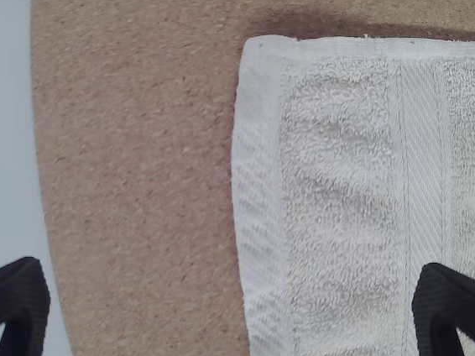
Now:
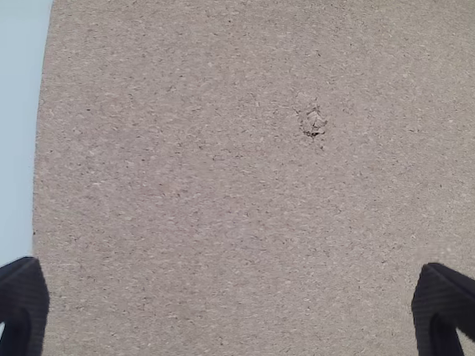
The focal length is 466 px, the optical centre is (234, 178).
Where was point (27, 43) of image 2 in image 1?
[28, 236]
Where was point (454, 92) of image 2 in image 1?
out of view
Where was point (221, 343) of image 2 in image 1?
out of view
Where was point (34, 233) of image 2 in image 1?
out of view
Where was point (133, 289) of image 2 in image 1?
out of view
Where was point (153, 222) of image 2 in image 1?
out of view
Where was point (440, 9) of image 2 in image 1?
out of view
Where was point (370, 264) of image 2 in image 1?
out of view
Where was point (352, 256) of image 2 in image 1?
out of view
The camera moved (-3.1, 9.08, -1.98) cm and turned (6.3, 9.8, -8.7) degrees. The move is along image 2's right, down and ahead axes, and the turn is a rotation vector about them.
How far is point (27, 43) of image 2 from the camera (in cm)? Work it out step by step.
Match in image 1: (28, 236)
Lens distortion: too large to triangulate
Depth by eye ~ 18.5 cm
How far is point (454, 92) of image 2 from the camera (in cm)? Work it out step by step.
Match in image 1: out of view, so can't triangulate
Depth by eye ~ 20.8 cm
